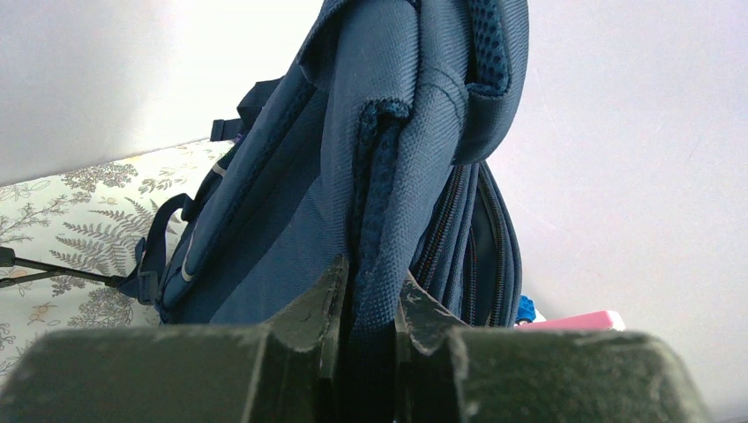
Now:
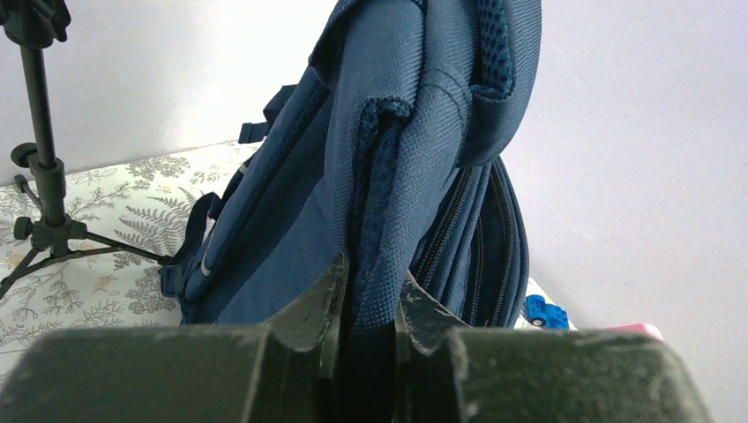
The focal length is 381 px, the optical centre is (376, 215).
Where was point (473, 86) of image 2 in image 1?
moved
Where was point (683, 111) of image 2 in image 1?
[636, 104]
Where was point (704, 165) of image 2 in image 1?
[656, 155]
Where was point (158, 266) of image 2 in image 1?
[106, 288]
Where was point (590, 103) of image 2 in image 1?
[550, 97]
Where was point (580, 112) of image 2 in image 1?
[541, 105]
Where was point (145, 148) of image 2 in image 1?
[82, 156]
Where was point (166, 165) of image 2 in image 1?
[109, 173]
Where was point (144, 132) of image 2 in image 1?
[80, 139]
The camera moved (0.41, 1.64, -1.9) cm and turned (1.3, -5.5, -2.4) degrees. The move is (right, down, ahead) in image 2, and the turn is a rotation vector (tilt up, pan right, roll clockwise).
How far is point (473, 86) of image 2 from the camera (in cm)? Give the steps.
Same point in image 1: it moved, so can't triangulate
Depth ≈ 10.7 cm
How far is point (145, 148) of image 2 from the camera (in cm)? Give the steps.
Same point in image 1: (82, 156)
Lens distortion: small
Corrected for the turn = (82, 156) rotated by (-1.3, 5.5, 2.4) degrees = (140, 158)
Disparity in y = 158 − 148 = 10 px
Pixels from centre = 158 − 215 = -57 px
Depth = (focal length × move down − pixels from centre × move ahead) / disparity = (381 × 1.64 − (-57) × (-1.9)) / 10 = (624.84 − 108.3) / 10 = 516.54 / 10 = 51.7 cm
